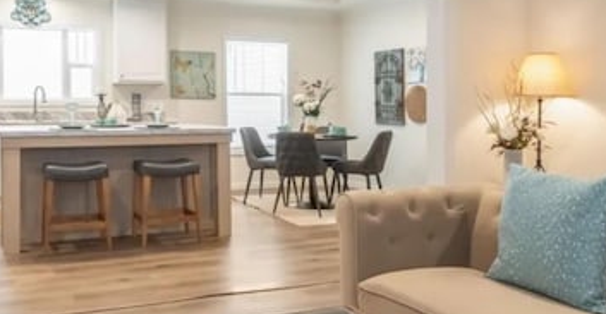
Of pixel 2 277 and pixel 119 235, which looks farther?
pixel 119 235

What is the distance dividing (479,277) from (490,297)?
0.25 metres

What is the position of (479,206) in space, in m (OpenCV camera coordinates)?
(0.76, 0.21, 2.59)

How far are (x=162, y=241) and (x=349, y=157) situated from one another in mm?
3945

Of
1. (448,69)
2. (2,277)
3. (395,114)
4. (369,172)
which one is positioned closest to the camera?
(2,277)

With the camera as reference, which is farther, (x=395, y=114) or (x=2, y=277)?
(x=395, y=114)

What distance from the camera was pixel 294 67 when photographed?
7833 millimetres

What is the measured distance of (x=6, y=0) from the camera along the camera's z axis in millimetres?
6132

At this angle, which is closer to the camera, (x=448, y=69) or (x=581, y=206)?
(x=581, y=206)

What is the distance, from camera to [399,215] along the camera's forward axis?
2480 mm

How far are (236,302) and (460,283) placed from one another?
4.63ft

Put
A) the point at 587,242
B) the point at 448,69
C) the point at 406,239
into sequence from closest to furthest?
the point at 587,242
the point at 406,239
the point at 448,69

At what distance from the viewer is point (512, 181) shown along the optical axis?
7.51ft

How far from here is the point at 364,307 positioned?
7.52 feet

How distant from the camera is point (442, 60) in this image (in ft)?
13.6

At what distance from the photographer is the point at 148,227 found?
4.43 metres

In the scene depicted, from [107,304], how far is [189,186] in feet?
5.52

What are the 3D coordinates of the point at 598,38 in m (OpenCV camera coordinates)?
(1.98, -0.81, 4.07)

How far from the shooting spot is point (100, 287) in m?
3.30

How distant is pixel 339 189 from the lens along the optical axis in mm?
7043

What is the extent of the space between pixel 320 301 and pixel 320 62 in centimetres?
523

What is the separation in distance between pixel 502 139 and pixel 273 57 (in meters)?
4.12

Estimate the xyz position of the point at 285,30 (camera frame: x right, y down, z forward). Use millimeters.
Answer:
(-252, -1765, 7735)
